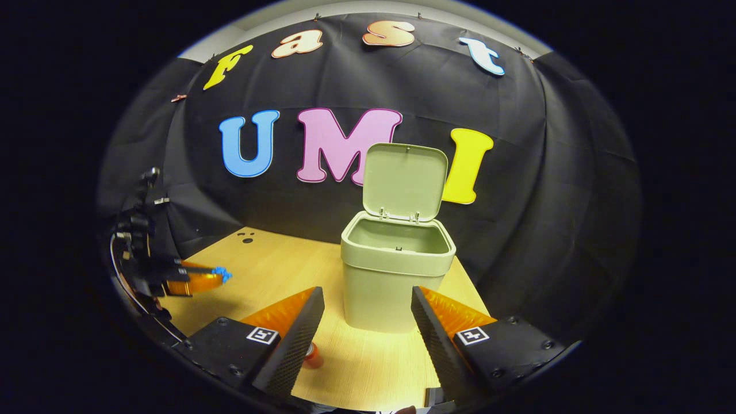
Distance of point (322, 324) from the lens? No need to be exact.
0.38 meters

Compute the norm of the vector from the open bin located at (397, 270) to point (461, 198). No need to be exact.
0.46 meters

Could you check which is nearer to the camera, point (488, 180) or the open bin located at (397, 270)?
the open bin located at (397, 270)

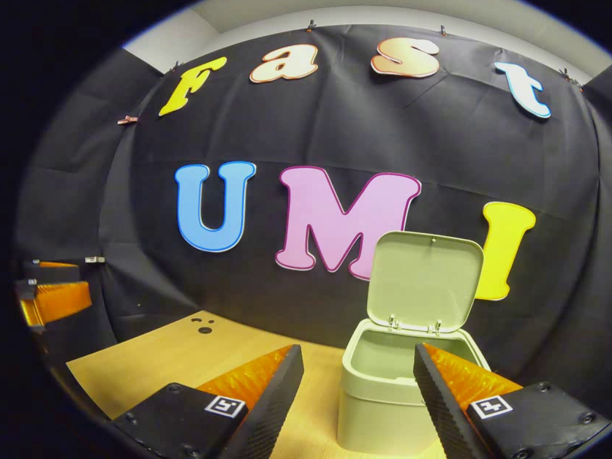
Distance of the bin located at (381, 403) from the lens? No need to be exact.
0.19 meters

Compute the norm of the vector from point (272, 311) to the bin located at (381, 403). No need to be exact.
0.58 meters

Could you check which is nearer to the camera, point (272, 311) or point (342, 245)?
point (342, 245)

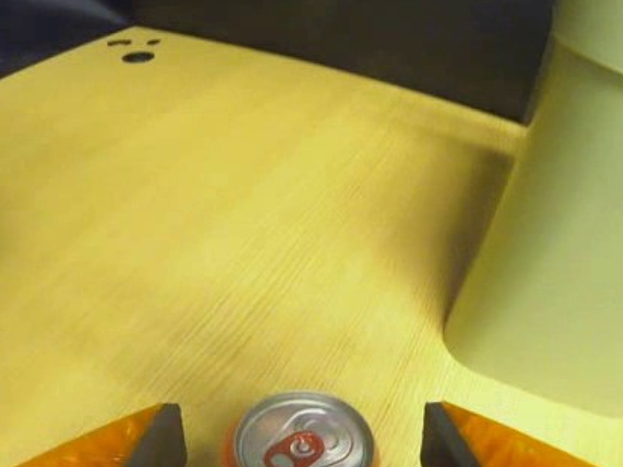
Distance of point (617, 41) from the lens? No need to be exact.
0.15 meters

Compute the norm of the vector from point (617, 41) to point (602, 437). No need to be exact.
0.30 meters

Could you check which is nearer to the camera, point (536, 333) or point (474, 242)?
point (536, 333)

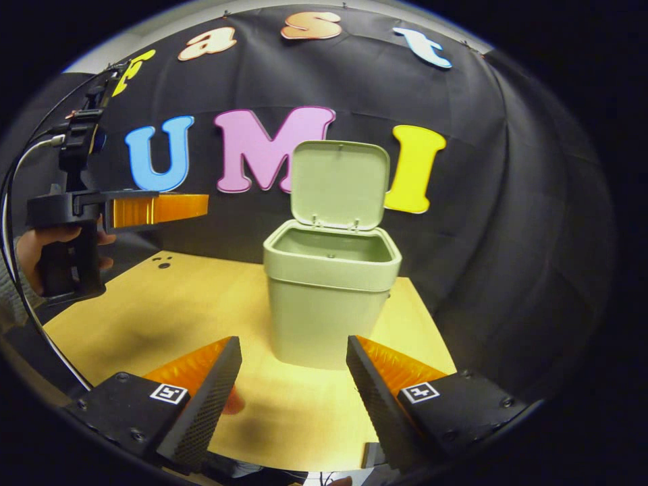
Distance of the desktop located at (164, 303) from the lens? No need to be exact.
0.50 meters

Compute the norm of the vector from point (298, 266) to the pale green bin located at (329, 303). No need to be exact.
0.08 meters

Could you check which is nearer to the camera, point (464, 274) or point (298, 266)?
point (298, 266)

